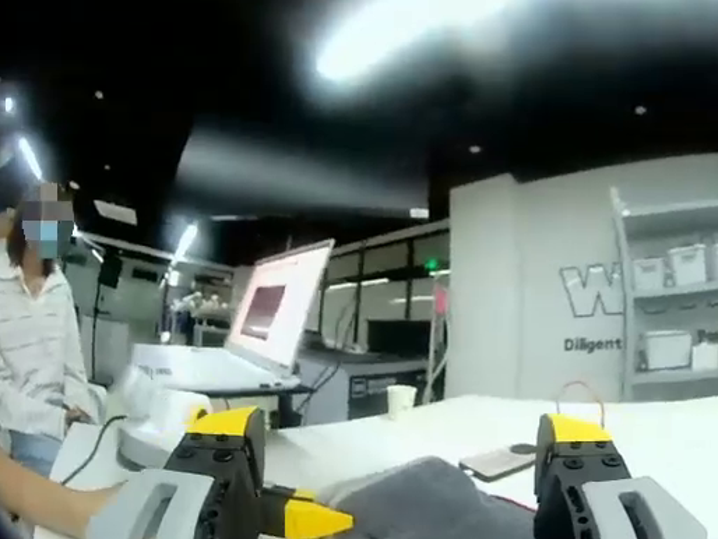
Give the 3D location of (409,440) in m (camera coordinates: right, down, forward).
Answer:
(0.095, 0.344, 0.516)

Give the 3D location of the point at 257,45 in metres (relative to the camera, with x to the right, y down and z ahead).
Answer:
(-0.739, -1.520, 1.494)

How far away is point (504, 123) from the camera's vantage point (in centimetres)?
202.9

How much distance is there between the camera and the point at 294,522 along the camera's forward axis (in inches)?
5.38

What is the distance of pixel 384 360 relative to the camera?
2.474 m

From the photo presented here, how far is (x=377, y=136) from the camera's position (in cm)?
53.8

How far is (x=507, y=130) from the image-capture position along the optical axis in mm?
2101

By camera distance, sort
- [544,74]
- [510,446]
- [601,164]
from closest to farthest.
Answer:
[510,446]
[544,74]
[601,164]

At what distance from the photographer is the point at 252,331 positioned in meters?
0.580

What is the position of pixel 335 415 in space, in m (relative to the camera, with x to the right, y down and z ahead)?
(-0.201, 1.127, 2.094)

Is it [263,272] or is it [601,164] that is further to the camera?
[601,164]

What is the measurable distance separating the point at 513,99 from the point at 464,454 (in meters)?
2.329

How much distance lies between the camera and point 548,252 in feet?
7.473

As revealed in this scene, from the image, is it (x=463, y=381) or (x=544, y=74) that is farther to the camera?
(x=463, y=381)

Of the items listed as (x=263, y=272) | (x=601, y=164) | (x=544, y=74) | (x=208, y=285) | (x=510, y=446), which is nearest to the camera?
(x=510, y=446)

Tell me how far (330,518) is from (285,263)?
512 millimetres

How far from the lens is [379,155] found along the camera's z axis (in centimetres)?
52.6

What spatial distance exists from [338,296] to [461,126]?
322.1 centimetres

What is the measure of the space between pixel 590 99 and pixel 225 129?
7.904 feet

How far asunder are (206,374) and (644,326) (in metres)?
2.718

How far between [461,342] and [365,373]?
96.1 cm

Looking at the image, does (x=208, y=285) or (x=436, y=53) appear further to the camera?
(x=208, y=285)

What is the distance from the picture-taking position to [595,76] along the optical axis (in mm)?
1223
